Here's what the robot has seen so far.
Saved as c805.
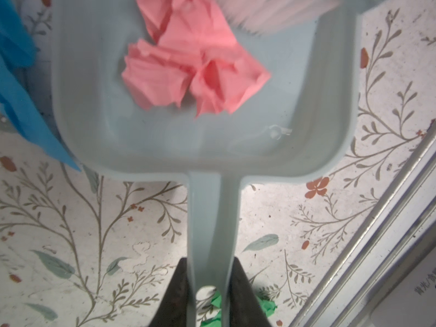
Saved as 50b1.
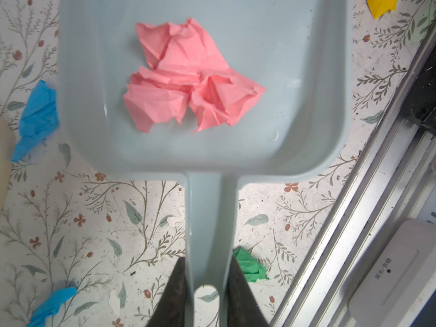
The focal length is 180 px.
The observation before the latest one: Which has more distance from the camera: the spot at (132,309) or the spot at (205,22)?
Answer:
The spot at (132,309) is more distant.
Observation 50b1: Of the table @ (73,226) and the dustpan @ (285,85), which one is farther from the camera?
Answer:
Farther: the table
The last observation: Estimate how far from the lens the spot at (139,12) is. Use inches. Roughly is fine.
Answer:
4 inches, roughly.
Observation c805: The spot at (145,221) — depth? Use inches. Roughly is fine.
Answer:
The spot at (145,221) sits about 5 inches away.
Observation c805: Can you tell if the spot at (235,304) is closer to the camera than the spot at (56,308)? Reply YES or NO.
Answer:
YES.
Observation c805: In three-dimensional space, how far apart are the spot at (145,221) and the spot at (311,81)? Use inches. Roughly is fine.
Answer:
Just about 5 inches.
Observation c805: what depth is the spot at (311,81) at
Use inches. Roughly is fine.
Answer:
It's 4 inches away.
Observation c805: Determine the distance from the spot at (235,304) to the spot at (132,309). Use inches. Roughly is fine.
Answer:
Straight line: 5 inches.
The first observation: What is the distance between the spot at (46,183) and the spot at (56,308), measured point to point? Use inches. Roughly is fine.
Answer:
Around 4 inches.
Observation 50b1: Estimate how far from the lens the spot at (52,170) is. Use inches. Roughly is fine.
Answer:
About 8 inches from the camera.
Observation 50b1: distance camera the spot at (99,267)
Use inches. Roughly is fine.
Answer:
Somewhere near 9 inches.
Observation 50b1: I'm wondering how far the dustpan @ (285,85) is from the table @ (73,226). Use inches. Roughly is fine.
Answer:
Estimated: 11 inches.
